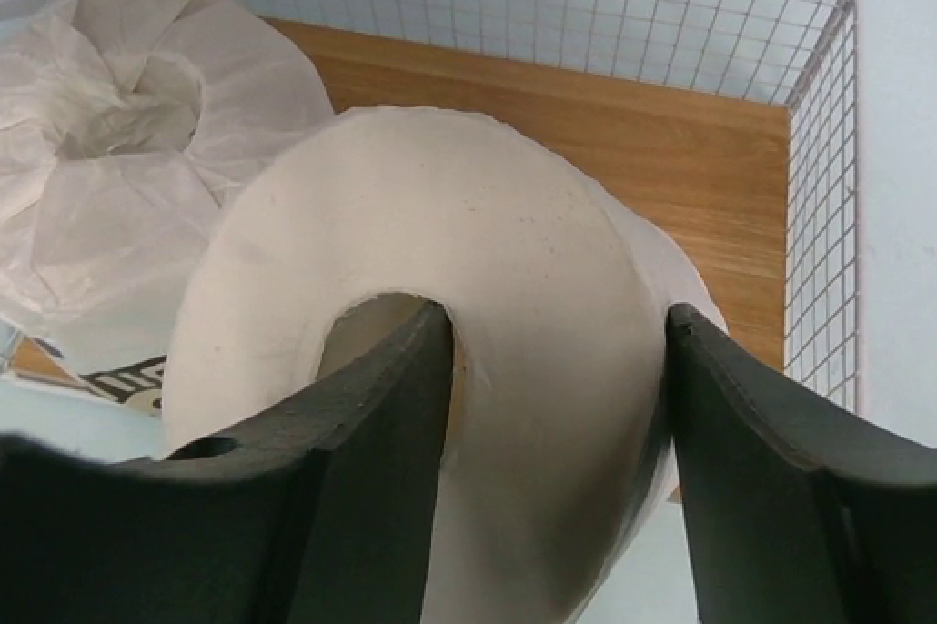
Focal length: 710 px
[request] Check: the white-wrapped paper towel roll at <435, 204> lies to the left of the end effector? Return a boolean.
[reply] True
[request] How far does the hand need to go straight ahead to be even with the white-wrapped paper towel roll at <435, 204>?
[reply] 0.8 centimeters.
